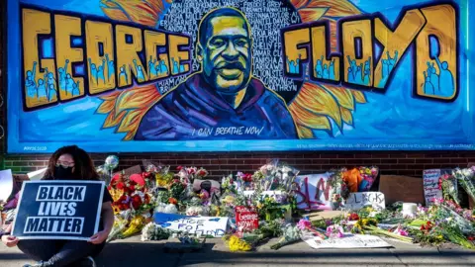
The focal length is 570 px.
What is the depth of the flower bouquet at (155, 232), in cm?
677.7
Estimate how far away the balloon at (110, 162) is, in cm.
837.5
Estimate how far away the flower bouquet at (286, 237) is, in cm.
662.9
